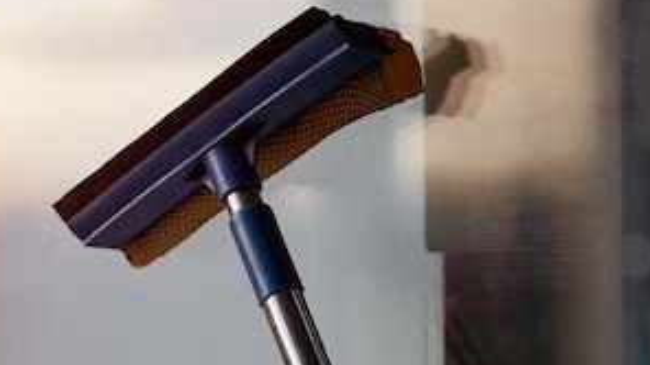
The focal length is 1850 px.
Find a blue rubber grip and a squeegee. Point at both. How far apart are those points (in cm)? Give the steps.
Blue rubber grip: pixel (262, 249), depth ≈ 112.9 cm
Squeegee: pixel (231, 179), depth ≈ 114.8 cm
Difference across the image ≈ 4.8 cm
Depth difference = 114.8 - 112.9 = 1.9 cm
Straight-line distance = √(difference across the image² + depth difference²) = √(4.8² + 1.9²) = 5.2 cm
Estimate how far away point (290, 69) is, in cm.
111.4
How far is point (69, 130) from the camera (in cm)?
141.0
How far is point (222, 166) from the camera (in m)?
1.150
